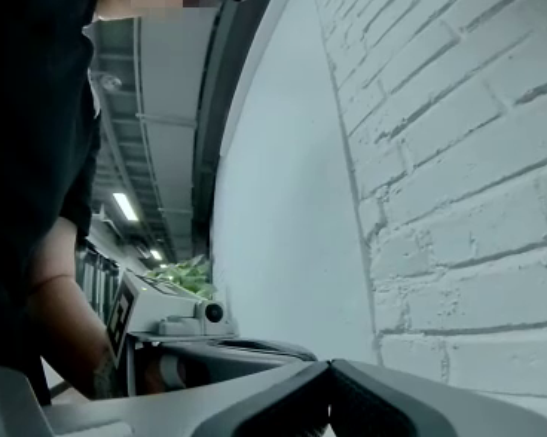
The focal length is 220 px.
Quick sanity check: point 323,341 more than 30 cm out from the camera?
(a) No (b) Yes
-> b
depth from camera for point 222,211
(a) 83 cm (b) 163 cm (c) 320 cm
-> b
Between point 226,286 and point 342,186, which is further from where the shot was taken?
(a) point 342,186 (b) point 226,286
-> b
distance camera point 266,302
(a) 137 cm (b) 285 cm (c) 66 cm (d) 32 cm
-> c
